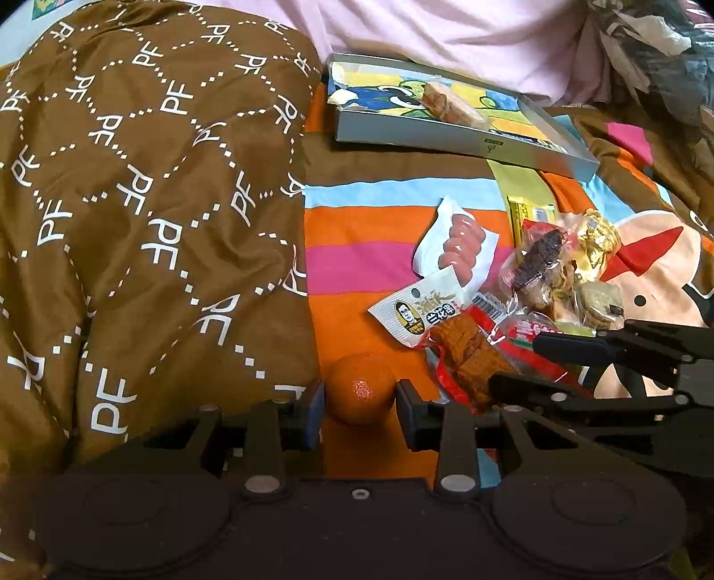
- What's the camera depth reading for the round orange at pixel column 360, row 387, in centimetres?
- 14.0cm
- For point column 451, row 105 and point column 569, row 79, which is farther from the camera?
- Point column 569, row 79
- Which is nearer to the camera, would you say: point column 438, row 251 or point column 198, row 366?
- Point column 198, row 366
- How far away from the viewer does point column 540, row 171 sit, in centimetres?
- 34.5cm
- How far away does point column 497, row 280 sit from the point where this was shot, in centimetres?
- 26.5cm
